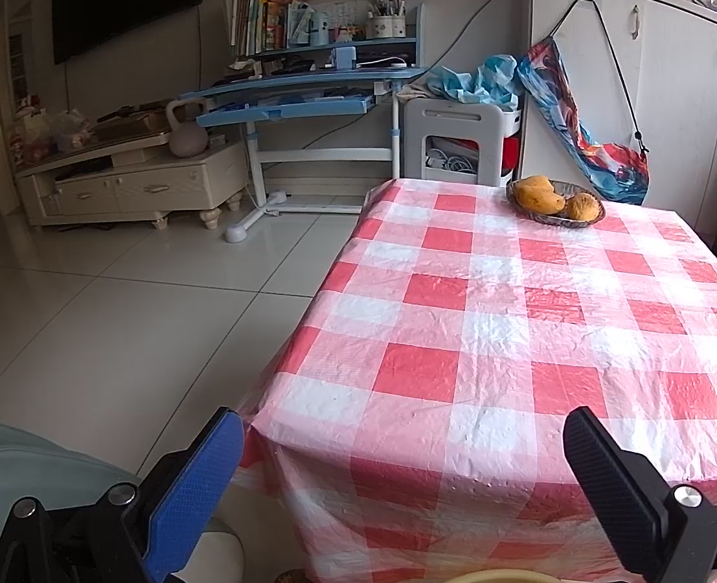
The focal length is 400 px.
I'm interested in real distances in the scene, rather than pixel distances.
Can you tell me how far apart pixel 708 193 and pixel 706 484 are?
153.9 centimetres

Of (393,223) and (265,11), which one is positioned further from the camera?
(265,11)

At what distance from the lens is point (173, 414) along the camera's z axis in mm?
794

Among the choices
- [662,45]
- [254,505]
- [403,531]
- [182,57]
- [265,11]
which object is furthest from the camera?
[182,57]

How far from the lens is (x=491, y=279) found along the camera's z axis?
383mm

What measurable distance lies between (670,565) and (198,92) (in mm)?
1485

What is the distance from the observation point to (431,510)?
24.2cm

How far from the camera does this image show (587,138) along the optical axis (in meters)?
1.11

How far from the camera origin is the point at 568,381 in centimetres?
26.1

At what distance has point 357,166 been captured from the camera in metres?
1.64

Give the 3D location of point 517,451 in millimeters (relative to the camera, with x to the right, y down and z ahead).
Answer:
(96, 98, 217)

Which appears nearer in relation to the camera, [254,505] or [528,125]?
[254,505]

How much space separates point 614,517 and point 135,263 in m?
1.65

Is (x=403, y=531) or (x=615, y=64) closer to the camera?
(x=403, y=531)

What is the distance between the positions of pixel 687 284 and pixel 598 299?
0.477 feet

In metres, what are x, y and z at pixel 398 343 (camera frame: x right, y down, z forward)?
(0.031, 0.041, 0.312)

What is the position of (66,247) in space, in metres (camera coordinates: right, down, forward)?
(-1.530, -0.233, 1.656)

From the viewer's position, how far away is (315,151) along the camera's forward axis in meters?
1.46

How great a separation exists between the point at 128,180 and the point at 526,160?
5.381 feet

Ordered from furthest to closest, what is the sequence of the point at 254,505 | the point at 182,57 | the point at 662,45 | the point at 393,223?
the point at 182,57 → the point at 662,45 → the point at 254,505 → the point at 393,223

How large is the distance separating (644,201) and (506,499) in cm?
146.8

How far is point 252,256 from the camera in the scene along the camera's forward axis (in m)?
1.37

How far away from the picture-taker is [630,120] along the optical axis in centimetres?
104.3
